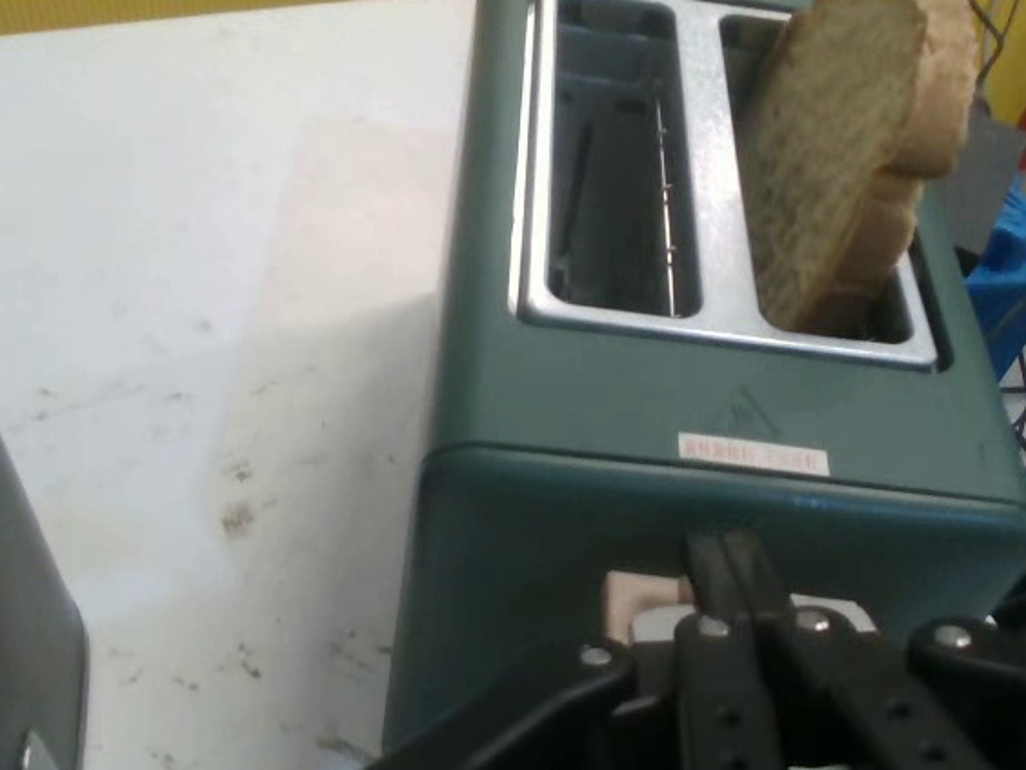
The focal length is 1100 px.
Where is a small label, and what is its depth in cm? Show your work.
Position in the image: (755, 454)
Endpoints: (678, 445), (828, 464)
Size in the image = sqrt((828 - 678)^2 + (464 - 445)^2) = 151 px
True size: about 3.1 cm
Depth = focal length * true size / size in the image = 1100 * 3.1 / 151 = 22.6 cm
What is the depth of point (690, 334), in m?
0.242
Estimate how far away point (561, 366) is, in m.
0.230
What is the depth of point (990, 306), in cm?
96.1
